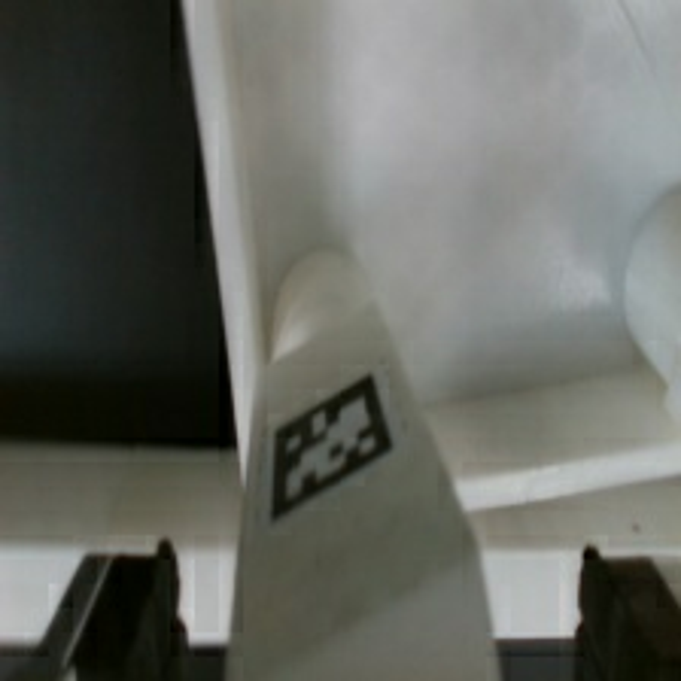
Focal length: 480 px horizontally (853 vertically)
Query: dist the surface at (305, 430) to the surface at (551, 110)? A rough figure will do.
Result: The real-world distance between the surface at (305, 430) and the surface at (551, 110) is approximately 100 mm.
Query: Camera distance of the surface at (196, 266)? A rough figure will do.
Result: The distance between the camera and the surface at (196, 266) comes out to 146 mm.
Query: How far away from the viewer does the surface at (199, 41) sit? A rough figure will do.
Result: Relative to the camera, the surface at (199, 41) sits at a depth of 111 mm.
Query: what is distance of the surface at (551, 110) to the camera
A rough figure will do.
Result: The distance between the camera and the surface at (551, 110) comes out to 145 mm.
Query: Depth of the surface at (305, 430) from the viewer? A rough figure will do.
Result: The surface at (305, 430) appears at a camera distance of 92 mm.
Query: Camera distance of the surface at (299, 214)? A rough figure will do.
Result: By my estimate, the surface at (299, 214) is 144 mm from the camera.
Query: From where this photo was taken, how far away is the surface at (433, 284)? A rough figure will do.
Result: Looking through the camera, the surface at (433, 284) is about 154 mm away.
Query: what is distance of the surface at (566, 326) to the camera
A rough figure will do.
Result: The surface at (566, 326) sits 163 mm from the camera.
